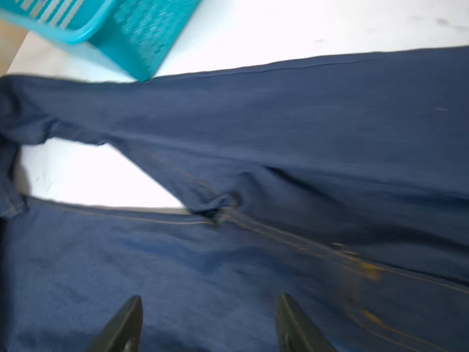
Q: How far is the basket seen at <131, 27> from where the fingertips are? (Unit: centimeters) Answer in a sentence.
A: Measured from the fingertips, the basket seen at <131, 27> is 27.5 centimeters away.
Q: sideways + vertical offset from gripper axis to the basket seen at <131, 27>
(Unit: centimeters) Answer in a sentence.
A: In the gripper's own frame, pointing the fingers straight at the basket seen at <131, 27> calls for a shift of 8.3 centimeters to the left and 12.7 centimeters up.
